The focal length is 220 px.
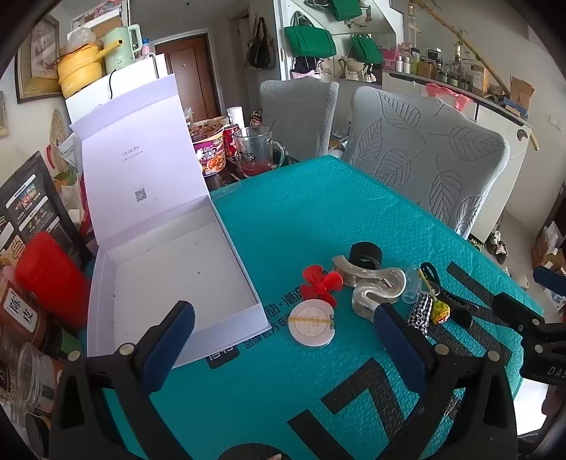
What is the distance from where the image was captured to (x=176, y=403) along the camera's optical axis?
164 millimetres

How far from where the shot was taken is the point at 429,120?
0.388 metres

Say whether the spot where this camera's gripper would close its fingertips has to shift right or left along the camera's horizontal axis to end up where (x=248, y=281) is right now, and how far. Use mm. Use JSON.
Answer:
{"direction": "left", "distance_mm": 33}

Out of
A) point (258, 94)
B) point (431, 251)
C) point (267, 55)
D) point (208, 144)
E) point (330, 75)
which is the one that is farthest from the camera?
point (258, 94)

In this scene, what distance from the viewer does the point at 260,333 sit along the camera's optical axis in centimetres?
22.5

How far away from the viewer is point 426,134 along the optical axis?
40.0 cm

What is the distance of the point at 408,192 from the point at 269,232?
36.9 cm

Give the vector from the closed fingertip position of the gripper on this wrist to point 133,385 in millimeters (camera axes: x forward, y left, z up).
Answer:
(-87, 45, -10)

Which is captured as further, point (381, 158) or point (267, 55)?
point (267, 55)

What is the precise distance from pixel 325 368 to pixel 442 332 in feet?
0.493

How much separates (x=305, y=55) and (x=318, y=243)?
185.6 cm

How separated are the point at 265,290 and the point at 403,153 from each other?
18.43 inches

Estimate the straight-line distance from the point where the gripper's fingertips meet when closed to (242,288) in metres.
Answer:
0.148

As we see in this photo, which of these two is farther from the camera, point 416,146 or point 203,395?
point 416,146

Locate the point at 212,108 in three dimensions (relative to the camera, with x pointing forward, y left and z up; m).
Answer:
(3.206, 1.218, 2.321)

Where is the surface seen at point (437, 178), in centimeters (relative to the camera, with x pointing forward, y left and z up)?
(40.2, -36.7, 14.4)

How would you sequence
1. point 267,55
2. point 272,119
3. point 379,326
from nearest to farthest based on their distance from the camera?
point 379,326, point 272,119, point 267,55

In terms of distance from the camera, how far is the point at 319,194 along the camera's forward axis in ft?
1.282

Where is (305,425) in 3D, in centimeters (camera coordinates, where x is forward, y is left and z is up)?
(14.8, -2.3, -17.5)

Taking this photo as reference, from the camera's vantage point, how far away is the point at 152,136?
11.77 inches

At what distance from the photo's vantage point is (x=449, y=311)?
18.8 cm

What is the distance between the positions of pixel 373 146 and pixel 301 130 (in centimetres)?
35.0

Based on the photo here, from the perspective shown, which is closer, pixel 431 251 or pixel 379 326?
pixel 379 326

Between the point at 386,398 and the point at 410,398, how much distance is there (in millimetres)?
28

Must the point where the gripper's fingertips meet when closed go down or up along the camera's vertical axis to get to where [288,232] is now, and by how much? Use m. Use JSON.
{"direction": "up", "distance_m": 0.045}

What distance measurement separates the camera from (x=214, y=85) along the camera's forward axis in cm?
286.2

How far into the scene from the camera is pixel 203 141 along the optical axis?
0.448 meters
